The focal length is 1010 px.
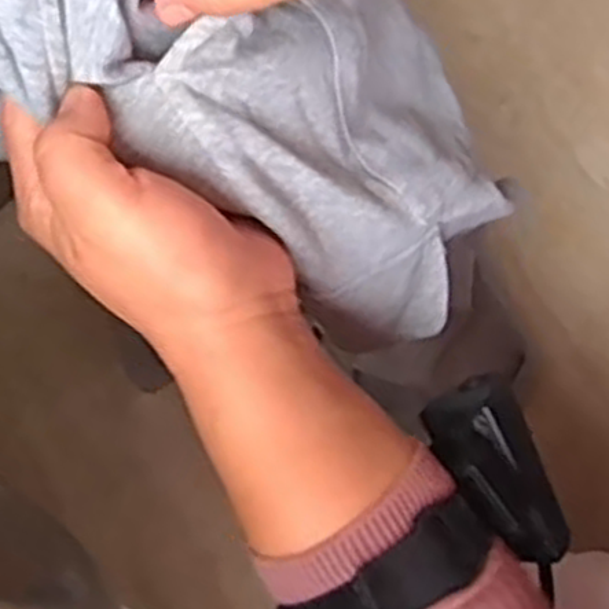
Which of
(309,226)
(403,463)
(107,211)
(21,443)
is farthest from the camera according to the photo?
(21,443)

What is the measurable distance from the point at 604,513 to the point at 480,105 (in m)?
0.309

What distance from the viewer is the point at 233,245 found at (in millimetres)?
333

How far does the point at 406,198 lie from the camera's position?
0.412 metres

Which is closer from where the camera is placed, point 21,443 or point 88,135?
point 88,135

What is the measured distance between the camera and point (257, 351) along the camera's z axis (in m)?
0.329

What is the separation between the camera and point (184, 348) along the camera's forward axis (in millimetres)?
330

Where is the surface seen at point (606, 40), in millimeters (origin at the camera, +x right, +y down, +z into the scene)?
(234, -204, 766)

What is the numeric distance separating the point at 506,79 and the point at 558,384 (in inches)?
9.16

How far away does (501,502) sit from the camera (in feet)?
1.187

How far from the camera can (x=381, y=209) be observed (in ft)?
1.307

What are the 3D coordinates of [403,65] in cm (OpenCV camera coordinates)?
(4.7, -11.3, 46.8)

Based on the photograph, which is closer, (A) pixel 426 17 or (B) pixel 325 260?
(B) pixel 325 260

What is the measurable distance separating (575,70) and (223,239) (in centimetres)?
51.6

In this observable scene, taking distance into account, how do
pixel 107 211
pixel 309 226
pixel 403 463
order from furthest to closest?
pixel 309 226
pixel 403 463
pixel 107 211

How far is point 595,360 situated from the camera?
0.740 m

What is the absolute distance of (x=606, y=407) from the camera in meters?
0.734

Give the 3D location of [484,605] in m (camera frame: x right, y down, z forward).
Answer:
(0.058, 0.097, 0.330)

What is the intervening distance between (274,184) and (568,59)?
47.1cm

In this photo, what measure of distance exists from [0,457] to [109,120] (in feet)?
1.493

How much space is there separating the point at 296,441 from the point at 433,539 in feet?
0.177

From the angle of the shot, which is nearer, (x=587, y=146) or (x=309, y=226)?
(x=309, y=226)

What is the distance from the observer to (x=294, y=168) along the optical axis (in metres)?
0.370
